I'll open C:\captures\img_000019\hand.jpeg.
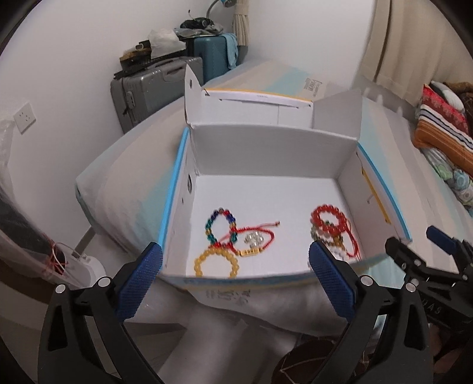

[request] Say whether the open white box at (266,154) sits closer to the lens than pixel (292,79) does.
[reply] yes
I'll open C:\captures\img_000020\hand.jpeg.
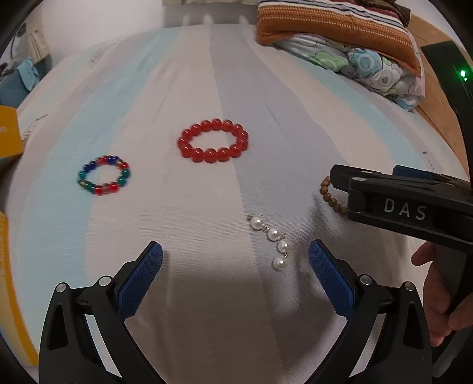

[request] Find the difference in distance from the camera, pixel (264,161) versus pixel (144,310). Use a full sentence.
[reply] Compared with pixel (144,310), pixel (264,161) is farther from the lens by 8.7 cm.
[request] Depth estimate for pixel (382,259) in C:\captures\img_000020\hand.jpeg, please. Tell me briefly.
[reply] The camera depth at pixel (382,259) in C:\captures\img_000020\hand.jpeg is 14.2 cm.
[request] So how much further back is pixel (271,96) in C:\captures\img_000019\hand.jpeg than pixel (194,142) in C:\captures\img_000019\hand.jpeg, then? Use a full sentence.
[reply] Along the viewing axis, pixel (271,96) in C:\captures\img_000019\hand.jpeg lies beyond pixel (194,142) in C:\captures\img_000019\hand.jpeg by 17.5 cm.
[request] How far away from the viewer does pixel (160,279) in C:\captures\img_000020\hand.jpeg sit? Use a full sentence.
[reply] Pixel (160,279) in C:\captures\img_000020\hand.jpeg has a depth from the camera of 12.1 cm.
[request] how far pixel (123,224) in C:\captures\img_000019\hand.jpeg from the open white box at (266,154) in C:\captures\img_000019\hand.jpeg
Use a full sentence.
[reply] As the crow flies, pixel (123,224) in C:\captures\img_000019\hand.jpeg to the open white box at (266,154) in C:\captures\img_000019\hand.jpeg is 32.5 cm.
